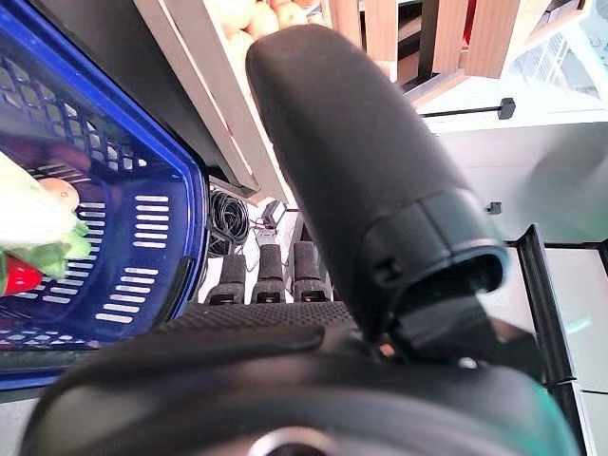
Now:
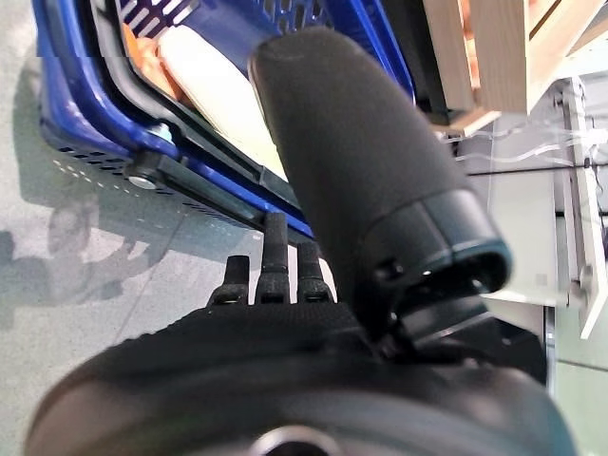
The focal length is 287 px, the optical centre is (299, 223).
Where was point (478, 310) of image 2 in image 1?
on the gripper
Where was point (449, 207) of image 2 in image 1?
on the gripper
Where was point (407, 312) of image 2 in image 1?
on the gripper
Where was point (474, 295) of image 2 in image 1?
on the gripper
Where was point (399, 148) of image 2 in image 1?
on the gripper
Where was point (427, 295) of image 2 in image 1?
on the gripper
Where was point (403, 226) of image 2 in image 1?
on the gripper
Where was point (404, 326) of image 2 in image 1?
on the gripper
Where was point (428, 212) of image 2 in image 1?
on the gripper
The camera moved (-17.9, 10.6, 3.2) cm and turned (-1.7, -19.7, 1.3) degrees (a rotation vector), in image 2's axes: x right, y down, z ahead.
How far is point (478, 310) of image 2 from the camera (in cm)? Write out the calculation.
In image 1: it moves with the camera, so can't triangulate
Estimated depth ≈ 6.0 cm
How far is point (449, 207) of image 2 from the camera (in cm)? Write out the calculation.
In image 1: it moves with the camera, so can't triangulate
Estimated depth ≈ 5.3 cm
